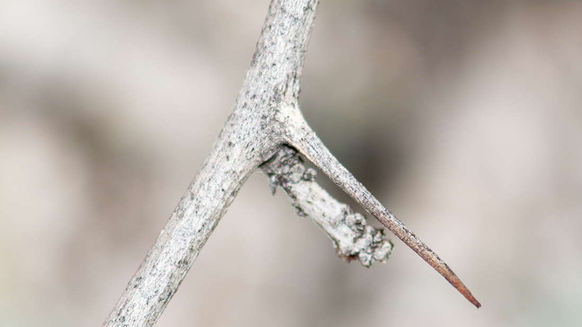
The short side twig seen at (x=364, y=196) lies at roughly 8.4 cm from the camera.
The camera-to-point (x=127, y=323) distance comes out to 8.6 cm.
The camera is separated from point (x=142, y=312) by 8.6 cm.
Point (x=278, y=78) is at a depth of 9.1 cm.
